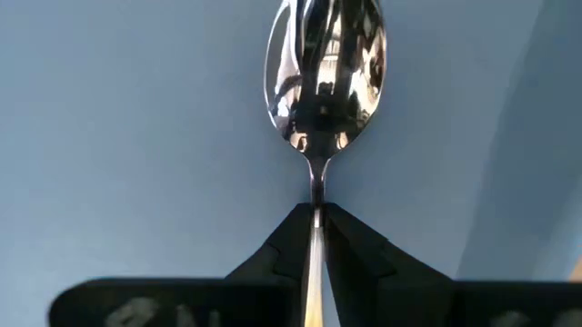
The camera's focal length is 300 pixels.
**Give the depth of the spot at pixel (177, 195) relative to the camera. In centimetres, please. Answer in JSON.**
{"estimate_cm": 10.2}

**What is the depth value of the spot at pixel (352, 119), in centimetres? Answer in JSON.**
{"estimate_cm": 8.4}

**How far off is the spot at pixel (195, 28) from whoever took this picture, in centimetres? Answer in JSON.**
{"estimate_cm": 8.3}

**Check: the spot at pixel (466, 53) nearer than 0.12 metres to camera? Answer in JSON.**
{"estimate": true}

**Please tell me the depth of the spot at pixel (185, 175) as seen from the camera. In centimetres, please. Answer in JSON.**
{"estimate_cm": 9.9}

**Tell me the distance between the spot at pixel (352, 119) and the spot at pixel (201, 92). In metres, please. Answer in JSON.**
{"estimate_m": 0.046}

